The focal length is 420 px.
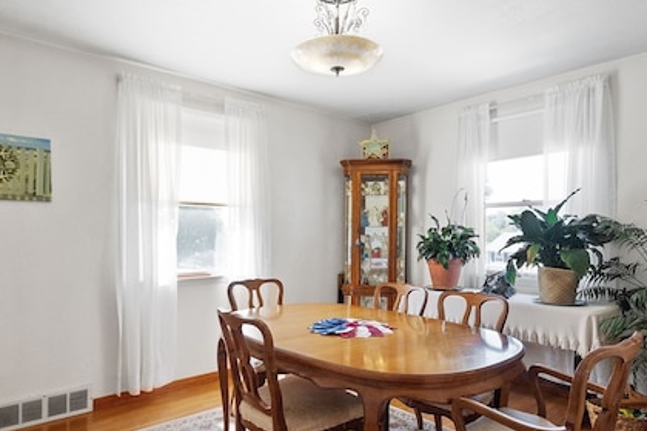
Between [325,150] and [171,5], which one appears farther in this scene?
[325,150]

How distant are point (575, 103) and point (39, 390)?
434 centimetres

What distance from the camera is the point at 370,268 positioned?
4.32 m

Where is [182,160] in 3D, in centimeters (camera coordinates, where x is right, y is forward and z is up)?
(-117, 361, 45)

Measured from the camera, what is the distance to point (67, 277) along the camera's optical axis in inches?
119

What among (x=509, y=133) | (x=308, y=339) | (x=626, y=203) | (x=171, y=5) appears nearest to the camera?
(x=308, y=339)

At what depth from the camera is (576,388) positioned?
47.7 inches

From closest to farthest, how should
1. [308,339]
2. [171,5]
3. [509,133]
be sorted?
[308,339], [171,5], [509,133]

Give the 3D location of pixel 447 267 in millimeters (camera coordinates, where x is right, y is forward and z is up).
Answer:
(1038, 3481, -435)

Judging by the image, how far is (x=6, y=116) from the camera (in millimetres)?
2850

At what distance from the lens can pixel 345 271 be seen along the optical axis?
449cm

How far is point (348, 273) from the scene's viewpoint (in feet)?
14.3

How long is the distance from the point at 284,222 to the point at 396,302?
1.67m

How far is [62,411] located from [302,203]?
2.57 metres

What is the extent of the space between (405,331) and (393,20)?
5.91 ft

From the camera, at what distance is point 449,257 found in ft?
11.4

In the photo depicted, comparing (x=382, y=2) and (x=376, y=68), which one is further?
(x=376, y=68)

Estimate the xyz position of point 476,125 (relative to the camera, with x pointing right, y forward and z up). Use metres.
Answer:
(1.40, 3.83, 0.81)

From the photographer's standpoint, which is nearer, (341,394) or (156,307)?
(341,394)

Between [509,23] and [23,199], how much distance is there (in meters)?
3.27

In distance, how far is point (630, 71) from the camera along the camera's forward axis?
3.01 m

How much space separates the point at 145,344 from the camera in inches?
127

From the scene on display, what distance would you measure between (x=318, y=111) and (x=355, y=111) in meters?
0.39
